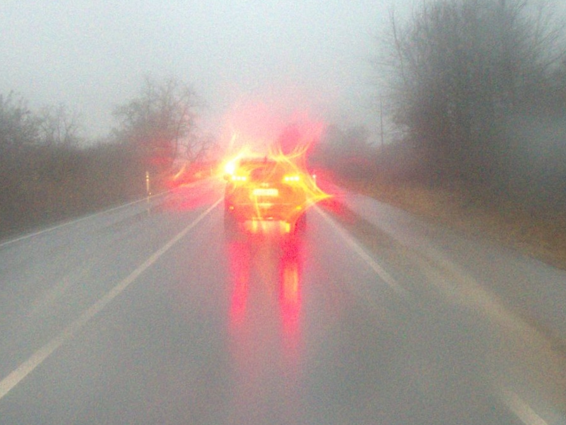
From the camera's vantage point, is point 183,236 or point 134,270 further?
point 183,236

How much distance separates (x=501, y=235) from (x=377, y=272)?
1035cm

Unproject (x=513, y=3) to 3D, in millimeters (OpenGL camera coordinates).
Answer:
(11756, 10142, -51615)

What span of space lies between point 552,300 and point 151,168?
1594 inches

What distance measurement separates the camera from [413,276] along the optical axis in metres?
14.3

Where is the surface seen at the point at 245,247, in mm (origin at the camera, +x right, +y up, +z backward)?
(-749, -677, -20699)

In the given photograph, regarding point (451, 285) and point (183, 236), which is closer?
point (451, 285)

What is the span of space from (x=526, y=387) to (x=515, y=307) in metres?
4.82

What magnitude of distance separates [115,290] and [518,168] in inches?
1370

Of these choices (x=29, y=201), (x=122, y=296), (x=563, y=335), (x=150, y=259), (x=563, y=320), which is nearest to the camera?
(x=563, y=335)

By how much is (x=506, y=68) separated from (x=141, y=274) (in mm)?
40684

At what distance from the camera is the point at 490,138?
57.4 metres

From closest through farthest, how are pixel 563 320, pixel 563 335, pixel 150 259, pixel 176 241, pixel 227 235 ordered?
pixel 563 335 → pixel 563 320 → pixel 150 259 → pixel 176 241 → pixel 227 235

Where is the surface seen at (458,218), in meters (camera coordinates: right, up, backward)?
(5.29, -0.17, -30.78)

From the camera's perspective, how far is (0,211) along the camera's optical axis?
116ft

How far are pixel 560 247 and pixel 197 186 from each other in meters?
7.44

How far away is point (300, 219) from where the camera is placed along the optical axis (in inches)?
819

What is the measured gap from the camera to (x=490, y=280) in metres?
14.7

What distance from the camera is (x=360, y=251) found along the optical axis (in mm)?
17714

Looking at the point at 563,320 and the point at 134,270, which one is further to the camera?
the point at 134,270

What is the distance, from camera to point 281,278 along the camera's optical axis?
20.7 meters

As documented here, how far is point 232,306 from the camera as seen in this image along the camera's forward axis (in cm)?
2075

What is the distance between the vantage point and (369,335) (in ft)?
29.9
